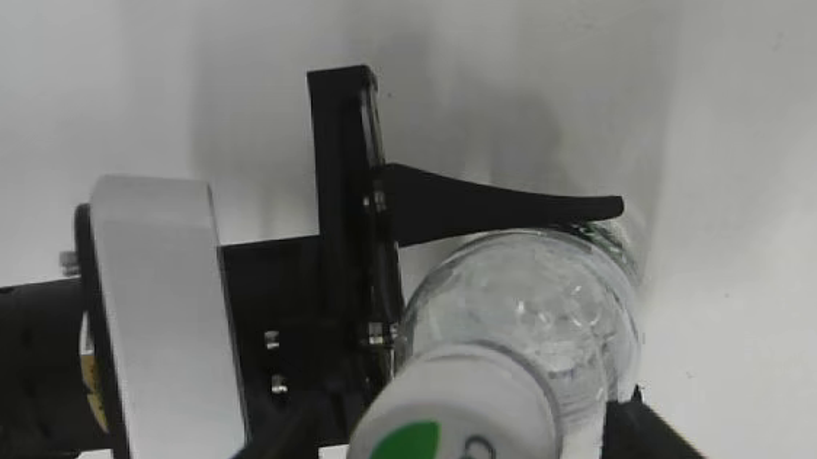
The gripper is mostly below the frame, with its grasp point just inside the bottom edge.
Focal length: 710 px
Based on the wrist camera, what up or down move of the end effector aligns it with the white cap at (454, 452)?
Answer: 0.009 meters up
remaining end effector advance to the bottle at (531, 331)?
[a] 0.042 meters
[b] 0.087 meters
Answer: [a] 0.042 meters
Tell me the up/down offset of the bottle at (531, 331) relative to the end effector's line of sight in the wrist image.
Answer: 0.002 meters up
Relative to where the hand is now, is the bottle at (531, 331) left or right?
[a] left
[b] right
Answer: [b] right
